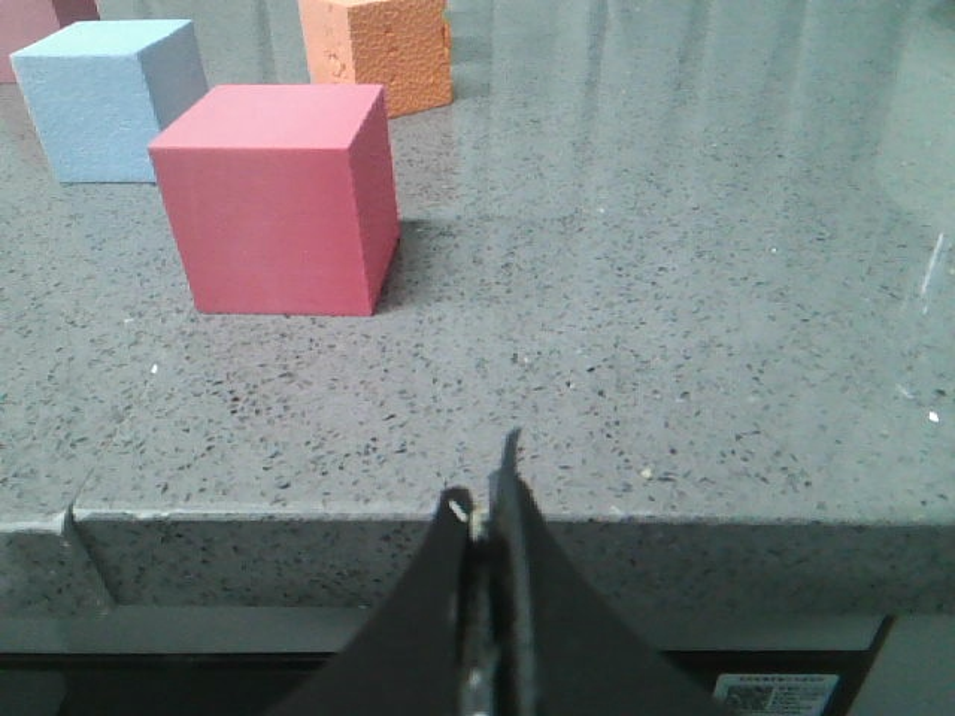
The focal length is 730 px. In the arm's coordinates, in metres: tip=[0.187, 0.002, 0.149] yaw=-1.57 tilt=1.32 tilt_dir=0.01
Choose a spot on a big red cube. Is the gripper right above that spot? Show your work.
Big red cube: at (279, 199)
Where the gripper would land: (508, 700)
Offset right in the picture ≈ -0.063 m
Offset up in the picture ≈ 0.134 m
Picture right, in the arm's axes = (cos(yaw), sin(yaw)) = (cos(-1.57), sin(-1.57)) = (0.001, -1.000)
Picture up, in the arm's axes = (-sin(yaw), cos(yaw)) = (1.000, 0.001)
Move = offset right · picture right + offset up · picture up = -0.063 · (0.001, -1.000) + 0.134 · (1.000, 0.001) = (0.134, 0.063) m
Target = tip + move = (0.187, 0.002) + (0.134, 0.063) = (0.321, 0.065) m
Length of the move = √(0.134² + 0.063²) = 0.148 m
Lined up (within 0.02 m)? 0.148 ≥ 0.02, so no
